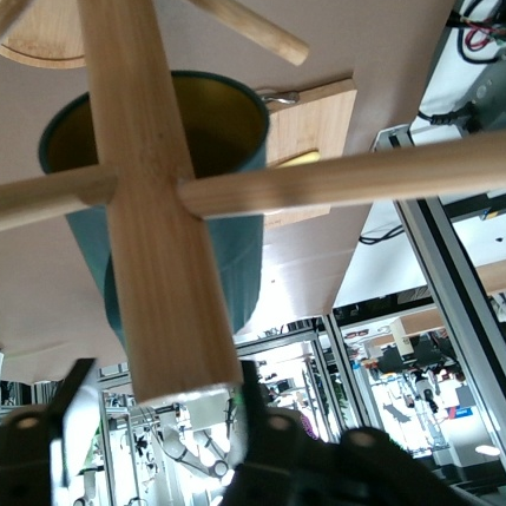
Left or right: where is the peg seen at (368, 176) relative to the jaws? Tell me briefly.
Right, I think.
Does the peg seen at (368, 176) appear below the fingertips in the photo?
No.
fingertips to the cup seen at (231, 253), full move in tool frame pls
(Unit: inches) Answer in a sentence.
0.9 in to the right, 2.2 in up and 0.3 in back to get there.
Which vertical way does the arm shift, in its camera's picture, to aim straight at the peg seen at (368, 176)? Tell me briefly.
In the picture, up.
